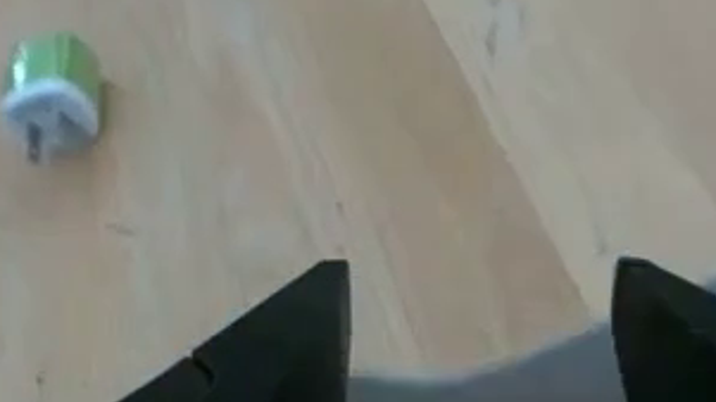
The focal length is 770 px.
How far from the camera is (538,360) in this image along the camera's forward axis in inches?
5.95

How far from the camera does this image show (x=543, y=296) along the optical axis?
0.707 ft

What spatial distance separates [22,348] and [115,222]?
50mm

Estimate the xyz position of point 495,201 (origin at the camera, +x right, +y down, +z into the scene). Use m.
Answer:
(0.043, 0.000, 0.236)

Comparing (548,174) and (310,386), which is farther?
(548,174)

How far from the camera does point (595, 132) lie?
0.239 metres

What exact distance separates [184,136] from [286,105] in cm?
4.1

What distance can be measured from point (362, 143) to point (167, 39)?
0.367ft

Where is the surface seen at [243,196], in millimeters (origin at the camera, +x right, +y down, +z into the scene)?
(-39, -2, 267)

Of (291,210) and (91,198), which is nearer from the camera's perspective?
(291,210)

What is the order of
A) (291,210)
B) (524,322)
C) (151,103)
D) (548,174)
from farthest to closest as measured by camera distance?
(151,103)
(291,210)
(548,174)
(524,322)

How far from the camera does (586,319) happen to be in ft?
0.682

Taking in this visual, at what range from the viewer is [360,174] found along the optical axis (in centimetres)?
25.7

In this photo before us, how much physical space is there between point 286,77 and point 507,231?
0.110 m

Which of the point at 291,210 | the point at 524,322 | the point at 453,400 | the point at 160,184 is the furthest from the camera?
the point at 160,184

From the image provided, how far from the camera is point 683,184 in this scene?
221mm

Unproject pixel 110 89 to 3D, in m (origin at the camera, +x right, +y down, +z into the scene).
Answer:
(-0.100, -0.046, 0.317)

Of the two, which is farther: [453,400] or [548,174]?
[548,174]

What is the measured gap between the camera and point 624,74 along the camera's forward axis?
24.7cm

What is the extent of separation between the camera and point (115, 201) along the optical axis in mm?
283

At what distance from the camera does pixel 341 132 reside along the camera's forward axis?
0.883 feet

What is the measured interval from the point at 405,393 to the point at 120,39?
24.1 centimetres

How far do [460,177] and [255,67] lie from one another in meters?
0.101
